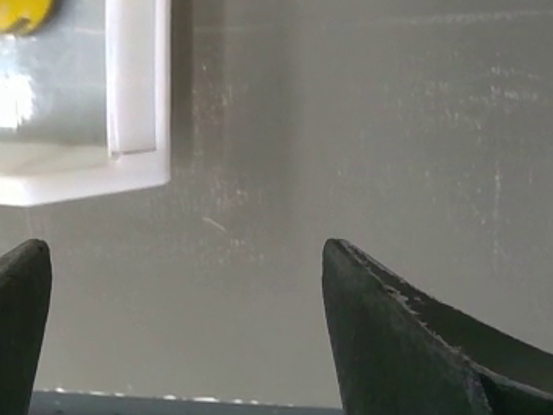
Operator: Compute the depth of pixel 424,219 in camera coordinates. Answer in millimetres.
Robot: 282mm.
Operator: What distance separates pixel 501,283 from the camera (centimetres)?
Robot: 28.6cm.
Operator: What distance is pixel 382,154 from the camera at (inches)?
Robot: 10.9in.
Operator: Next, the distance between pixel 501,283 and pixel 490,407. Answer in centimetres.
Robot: 22.9cm.
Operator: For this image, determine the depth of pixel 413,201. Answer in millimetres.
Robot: 281mm.
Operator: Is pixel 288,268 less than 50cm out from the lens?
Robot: Yes.
